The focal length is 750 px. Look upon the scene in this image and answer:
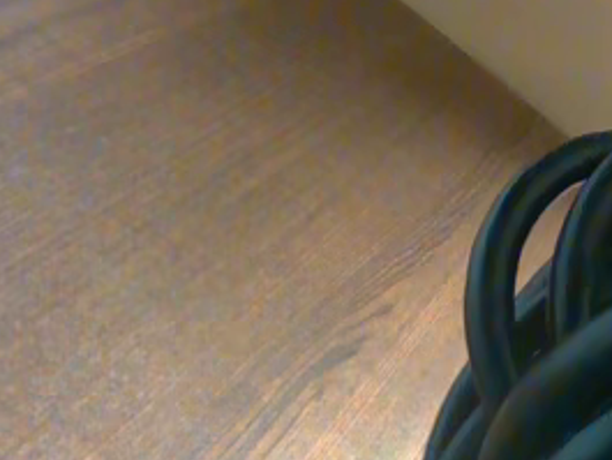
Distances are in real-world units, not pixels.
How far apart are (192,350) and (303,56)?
0.338 meters

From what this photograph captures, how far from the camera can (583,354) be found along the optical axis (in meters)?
0.066

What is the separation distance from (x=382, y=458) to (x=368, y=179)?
0.823ft

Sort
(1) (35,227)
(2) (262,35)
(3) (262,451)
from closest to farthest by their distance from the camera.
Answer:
(3) (262,451) < (1) (35,227) < (2) (262,35)

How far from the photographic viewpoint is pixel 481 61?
82.6 cm

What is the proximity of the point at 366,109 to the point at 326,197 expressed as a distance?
0.434 feet

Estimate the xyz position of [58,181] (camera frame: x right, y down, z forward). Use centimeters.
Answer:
(-15.1, -2.9, 52.3)

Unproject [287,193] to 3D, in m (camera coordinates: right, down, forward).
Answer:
(-0.011, -0.027, 0.589)

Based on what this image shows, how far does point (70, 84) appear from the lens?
22.97 inches

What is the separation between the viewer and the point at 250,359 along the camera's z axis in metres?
0.480

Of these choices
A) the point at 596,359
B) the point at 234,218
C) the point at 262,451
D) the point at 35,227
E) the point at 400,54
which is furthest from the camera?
the point at 400,54

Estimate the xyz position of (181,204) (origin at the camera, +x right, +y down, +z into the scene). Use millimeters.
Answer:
(-81, -16, 544)

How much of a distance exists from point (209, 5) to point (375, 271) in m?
0.296

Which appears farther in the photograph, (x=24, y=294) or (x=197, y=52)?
(x=197, y=52)

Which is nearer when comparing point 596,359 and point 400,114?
point 596,359

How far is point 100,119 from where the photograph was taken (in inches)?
22.53

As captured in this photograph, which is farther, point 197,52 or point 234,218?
point 197,52

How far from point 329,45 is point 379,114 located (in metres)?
0.092

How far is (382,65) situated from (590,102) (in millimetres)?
225

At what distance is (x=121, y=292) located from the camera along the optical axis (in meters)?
0.483

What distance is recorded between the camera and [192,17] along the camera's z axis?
687 millimetres

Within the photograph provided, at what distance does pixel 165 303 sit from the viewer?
1.597ft

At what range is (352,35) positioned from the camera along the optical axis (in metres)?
0.766
